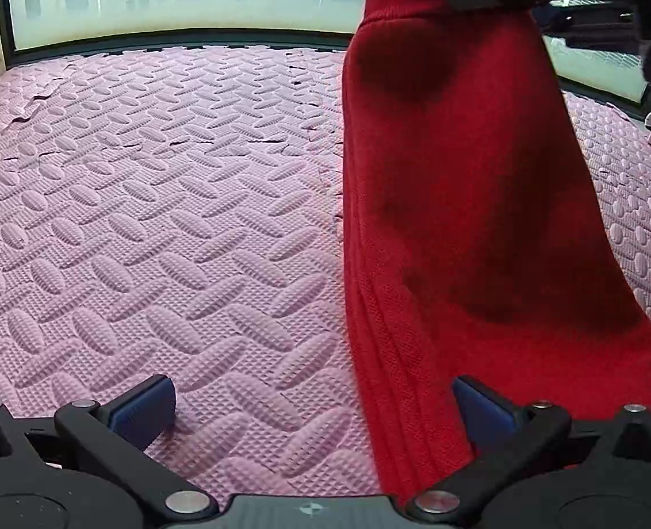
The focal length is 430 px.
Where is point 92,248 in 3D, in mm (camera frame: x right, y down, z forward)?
(-128, -9, 210)

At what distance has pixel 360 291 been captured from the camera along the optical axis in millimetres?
189

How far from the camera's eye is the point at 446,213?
19.7 cm

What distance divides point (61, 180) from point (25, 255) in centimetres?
7.9

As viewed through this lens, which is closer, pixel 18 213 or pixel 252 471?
pixel 252 471

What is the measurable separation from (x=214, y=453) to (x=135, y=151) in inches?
9.43

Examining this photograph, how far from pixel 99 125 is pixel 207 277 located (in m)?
0.217

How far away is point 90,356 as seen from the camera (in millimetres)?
163

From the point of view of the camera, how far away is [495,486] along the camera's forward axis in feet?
0.205

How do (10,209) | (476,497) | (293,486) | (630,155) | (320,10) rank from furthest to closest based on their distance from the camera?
1. (320,10)
2. (630,155)
3. (10,209)
4. (293,486)
5. (476,497)

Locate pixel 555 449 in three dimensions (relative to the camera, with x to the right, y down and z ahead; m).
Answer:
(0.050, 0.040, 0.077)

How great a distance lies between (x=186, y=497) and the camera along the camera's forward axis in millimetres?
59

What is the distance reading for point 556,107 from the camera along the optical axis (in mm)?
180

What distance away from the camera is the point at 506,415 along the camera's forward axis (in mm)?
97

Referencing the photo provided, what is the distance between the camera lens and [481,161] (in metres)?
0.191

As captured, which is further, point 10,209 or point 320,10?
point 320,10

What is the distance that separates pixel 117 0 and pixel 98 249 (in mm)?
490

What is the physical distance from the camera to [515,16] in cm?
18.0

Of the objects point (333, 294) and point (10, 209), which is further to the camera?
point (10, 209)

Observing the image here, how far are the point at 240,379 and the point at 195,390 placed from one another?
0.019 metres

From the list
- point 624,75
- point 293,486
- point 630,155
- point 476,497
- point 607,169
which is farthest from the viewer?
point 624,75

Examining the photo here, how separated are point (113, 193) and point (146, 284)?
0.298 ft

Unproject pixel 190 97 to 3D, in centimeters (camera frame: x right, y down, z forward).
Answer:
(-12.6, -15.7, 36.5)
